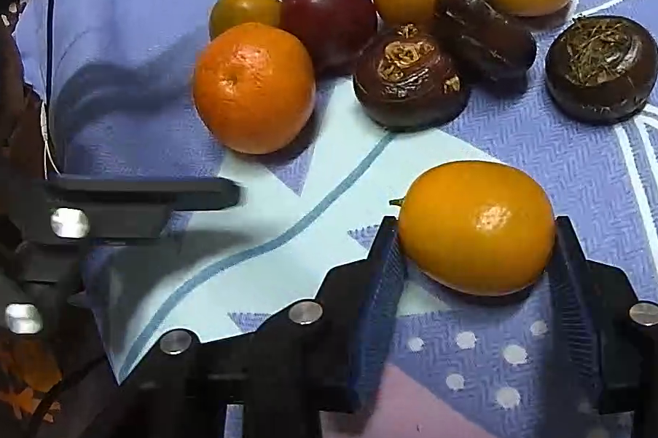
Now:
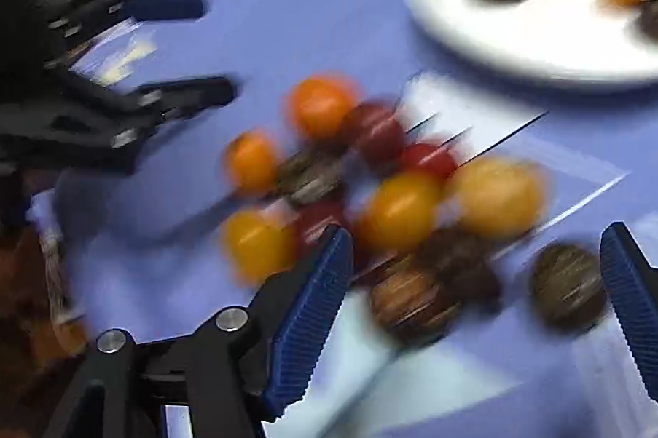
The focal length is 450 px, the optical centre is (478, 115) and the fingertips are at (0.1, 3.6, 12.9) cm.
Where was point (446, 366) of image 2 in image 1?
[454, 149]
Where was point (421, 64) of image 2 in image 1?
out of view
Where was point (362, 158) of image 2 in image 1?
out of view
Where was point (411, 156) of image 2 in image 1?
out of view
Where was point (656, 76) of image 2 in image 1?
out of view
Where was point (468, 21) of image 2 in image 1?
out of view
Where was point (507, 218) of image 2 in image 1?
out of view
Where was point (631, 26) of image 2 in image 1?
out of view
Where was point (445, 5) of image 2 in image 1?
out of view
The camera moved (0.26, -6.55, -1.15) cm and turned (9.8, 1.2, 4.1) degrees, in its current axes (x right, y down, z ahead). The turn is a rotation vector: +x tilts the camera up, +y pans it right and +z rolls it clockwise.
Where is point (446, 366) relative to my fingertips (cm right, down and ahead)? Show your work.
In image 1: (454, 149)
Lens distortion: too large to triangulate
Depth by eye: about 16.6 cm
Right of the camera: about -1.3 cm
Down from the camera: about 10.5 cm
Offset = (right, down, depth) - fingertips = (-1.3, 10.5, 16.6) - (0.1, 3.6, 12.9) = (-1.4, 6.9, 3.7) cm
Would the fingertips close on that exact spot? no
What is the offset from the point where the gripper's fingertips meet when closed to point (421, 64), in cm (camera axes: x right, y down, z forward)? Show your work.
In image 1: out of view, so can't triangulate
Depth by eye: about 30.4 cm
Right of the camera = (x - centre x) * depth / focal length = (421 - 478) * 30.4 / 450 = -3.9 cm
Down from the camera = (y - centre y) * depth / focal length = (64 - 115) * 30.4 / 450 = -3.4 cm
Offset = (right, down, depth) - fingertips = (-3.9, -3.4, 30.4) - (0.1, 3.6, 12.9) = (-4.0, -7.0, 17.5) cm
Would the fingertips close on that exact spot? no
